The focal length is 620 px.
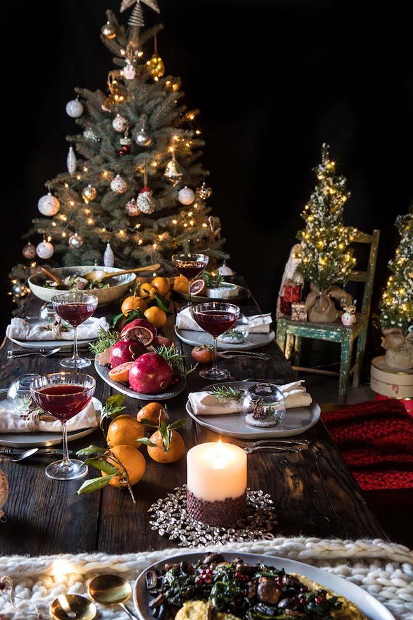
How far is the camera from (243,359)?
6.15ft

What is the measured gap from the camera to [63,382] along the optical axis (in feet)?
3.92

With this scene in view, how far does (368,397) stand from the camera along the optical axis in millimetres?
3932

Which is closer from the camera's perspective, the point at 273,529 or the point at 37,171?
the point at 273,529

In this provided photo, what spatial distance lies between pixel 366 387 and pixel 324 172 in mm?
1446

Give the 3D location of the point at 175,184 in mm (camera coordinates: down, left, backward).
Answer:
(-775, 191, -3850)

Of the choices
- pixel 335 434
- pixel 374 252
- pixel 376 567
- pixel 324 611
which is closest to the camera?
pixel 324 611

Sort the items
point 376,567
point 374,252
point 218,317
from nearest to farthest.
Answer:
point 376,567 → point 218,317 → point 374,252

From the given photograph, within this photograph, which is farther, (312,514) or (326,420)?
(326,420)

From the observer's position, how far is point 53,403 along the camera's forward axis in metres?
1.10

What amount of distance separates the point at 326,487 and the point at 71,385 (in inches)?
20.2

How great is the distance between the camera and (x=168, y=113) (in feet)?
12.2

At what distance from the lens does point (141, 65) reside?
3.78 metres

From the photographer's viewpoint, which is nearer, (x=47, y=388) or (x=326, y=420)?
(x=47, y=388)

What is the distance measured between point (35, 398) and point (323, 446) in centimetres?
59

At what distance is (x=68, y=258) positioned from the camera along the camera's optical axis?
388cm

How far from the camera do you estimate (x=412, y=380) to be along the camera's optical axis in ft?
11.7

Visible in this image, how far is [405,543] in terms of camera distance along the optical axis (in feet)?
6.91

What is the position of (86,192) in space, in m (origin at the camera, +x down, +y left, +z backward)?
(-0.70, 0.71, -3.69)

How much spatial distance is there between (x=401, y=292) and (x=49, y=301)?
205 centimetres

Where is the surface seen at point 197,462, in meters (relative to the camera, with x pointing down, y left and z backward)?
(0.25, 0.02, -1.02)

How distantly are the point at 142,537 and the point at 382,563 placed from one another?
1.20ft

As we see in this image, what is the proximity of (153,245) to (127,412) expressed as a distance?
2.42m
